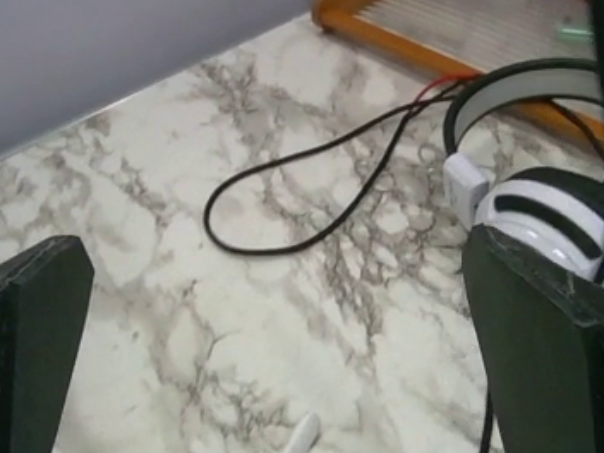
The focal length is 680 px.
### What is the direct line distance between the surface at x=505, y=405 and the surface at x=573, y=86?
Somewhere around 16.4 in.

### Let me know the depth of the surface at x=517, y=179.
14.6 in, roughly.

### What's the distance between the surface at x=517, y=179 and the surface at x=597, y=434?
Roughly 11.8 in.

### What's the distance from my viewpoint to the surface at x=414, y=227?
Its depth is about 18.8 in.

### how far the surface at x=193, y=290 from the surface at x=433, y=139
Somewhere around 8.7 in.

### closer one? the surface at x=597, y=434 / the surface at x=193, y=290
Going with the surface at x=597, y=434.

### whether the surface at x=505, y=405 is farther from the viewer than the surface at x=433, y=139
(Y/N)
N.

